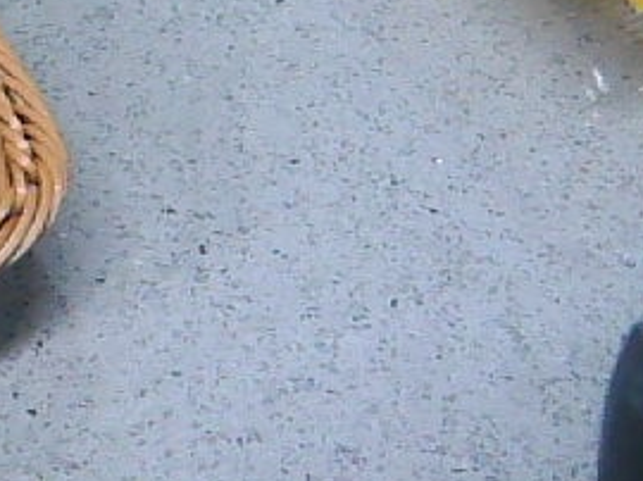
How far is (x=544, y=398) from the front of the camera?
343 millimetres

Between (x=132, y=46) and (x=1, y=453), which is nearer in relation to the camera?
(x=1, y=453)

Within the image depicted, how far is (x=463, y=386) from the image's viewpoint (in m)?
0.343

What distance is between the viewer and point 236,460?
1.064 ft

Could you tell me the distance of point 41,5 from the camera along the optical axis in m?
0.419

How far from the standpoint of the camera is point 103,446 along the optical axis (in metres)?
0.324

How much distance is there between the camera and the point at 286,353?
1.132ft

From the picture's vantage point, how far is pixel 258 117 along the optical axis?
0.397 m

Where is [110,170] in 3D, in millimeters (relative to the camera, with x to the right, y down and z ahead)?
(-69, -23, 379)

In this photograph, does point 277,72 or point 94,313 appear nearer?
point 94,313

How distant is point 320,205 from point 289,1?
0.095m

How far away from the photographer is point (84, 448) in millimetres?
323

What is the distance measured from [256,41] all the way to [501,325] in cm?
13.9

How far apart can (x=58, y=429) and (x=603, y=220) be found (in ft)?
0.604

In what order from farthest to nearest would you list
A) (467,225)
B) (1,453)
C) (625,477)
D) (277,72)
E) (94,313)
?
(277,72) > (467,225) > (94,313) > (1,453) > (625,477)

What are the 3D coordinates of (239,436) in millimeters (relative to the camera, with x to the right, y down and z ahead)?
(-23, 55, 329)

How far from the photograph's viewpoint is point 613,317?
0.361 metres

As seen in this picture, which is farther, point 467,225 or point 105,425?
point 467,225

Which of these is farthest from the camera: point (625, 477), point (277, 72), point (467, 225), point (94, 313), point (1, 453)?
point (277, 72)

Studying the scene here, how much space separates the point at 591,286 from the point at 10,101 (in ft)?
0.605

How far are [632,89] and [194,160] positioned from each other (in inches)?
6.24

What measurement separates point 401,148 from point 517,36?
0.071 meters

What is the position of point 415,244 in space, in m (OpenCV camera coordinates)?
(0.030, 0.001, 0.371)
